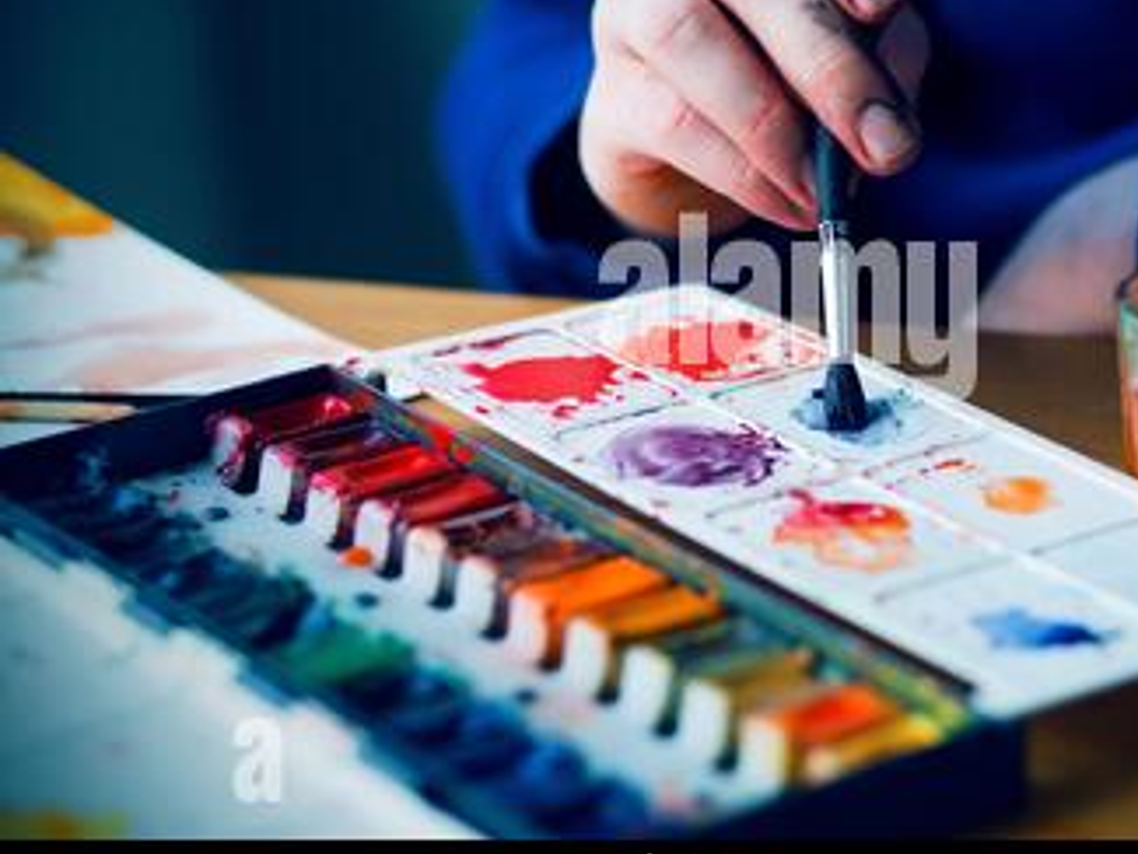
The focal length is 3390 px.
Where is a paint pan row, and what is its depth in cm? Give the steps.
Location: (561, 600)
Opposite edges: (218, 418), (877, 761)
Size in pixels = sqrt((877 - 218)^2 + (761 - 418)^2) = 743 px
Physical size ≈ 15.9 cm
Distance = focal length * physical size / size in pixels = 3390 * 15.9 / 743 = 72.5 cm
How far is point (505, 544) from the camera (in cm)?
75.5
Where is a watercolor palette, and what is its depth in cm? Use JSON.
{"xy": [908, 505], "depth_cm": 76.8}
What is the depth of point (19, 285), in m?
0.96
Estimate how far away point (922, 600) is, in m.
0.72
